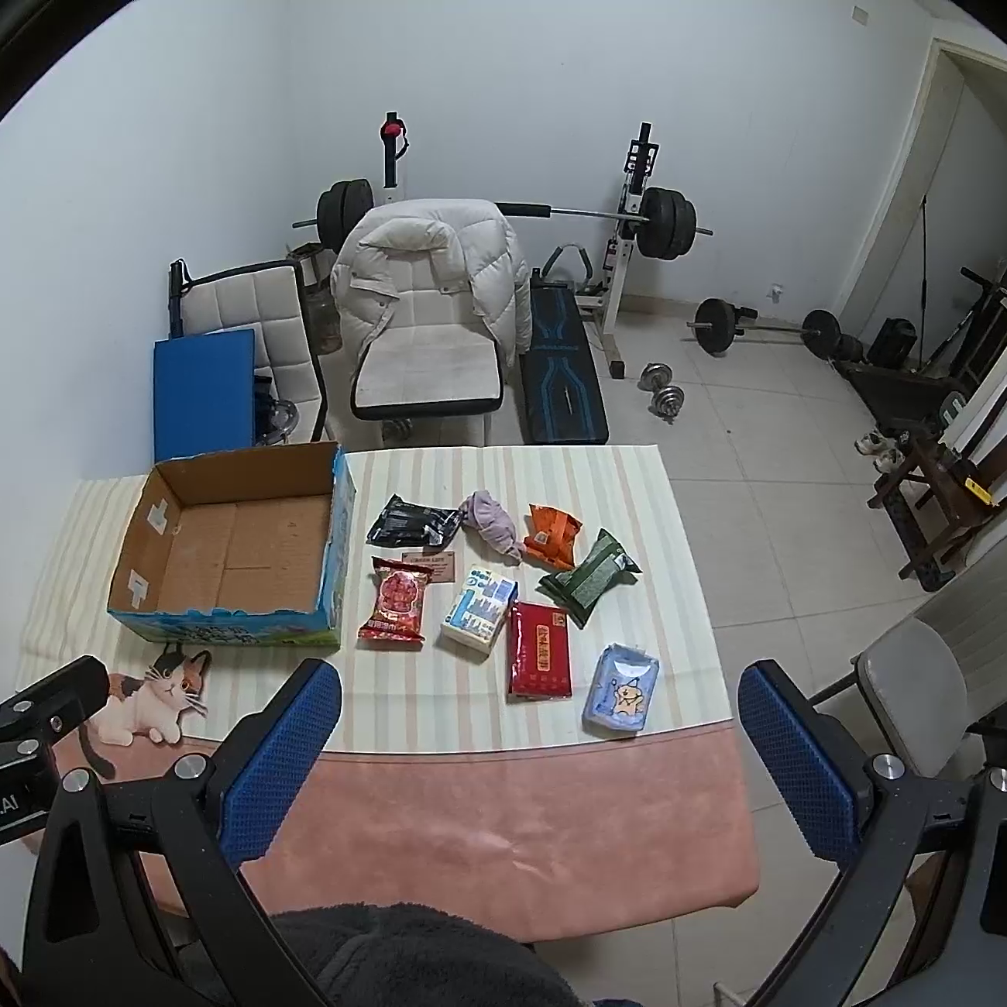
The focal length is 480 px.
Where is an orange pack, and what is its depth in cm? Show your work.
Location: (553, 533)
Opposite edges: (546, 567), (557, 509)
Span in pixels = √((557 - 546)² + (567 - 509)²) = 59 px
True span ≈ 8.1 cm
Depth = focal length · true span / span in pixels = 480 · 8.1 / 59 = 65.9 cm
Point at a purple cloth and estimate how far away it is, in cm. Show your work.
Location: (493, 524)
Opposite edges: (464, 499), (521, 556)
Span in pixels = √((521 - 464)² + (556 - 499)²) = 81 px
True span ≈ 11.2 cm
Depth = focal length · true span / span in pixels = 480 · 11.2 / 81 = 66.4 cm
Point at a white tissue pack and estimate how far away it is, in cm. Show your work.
Location: (479, 613)
Opposite edges: (462, 644), (497, 575)
Span in pixels = √((497 - 462)² + (644 - 575)²) = 77 px
True span ≈ 9.6 cm
Depth = focal length · true span / span in pixels = 480 · 9.6 / 77 = 59.8 cm
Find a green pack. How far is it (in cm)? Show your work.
Location: (590, 575)
Opposite edges: (559, 606), (623, 548)
Span in pixels = √((623 - 559)² + (606 - 548)²) = 86 px
True span ≈ 11.5 cm
Depth = focal length · true span / span in pixels = 480 · 11.5 / 86 = 64.2 cm
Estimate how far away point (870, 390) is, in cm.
220.9
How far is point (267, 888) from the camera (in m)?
0.370
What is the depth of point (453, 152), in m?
1.569
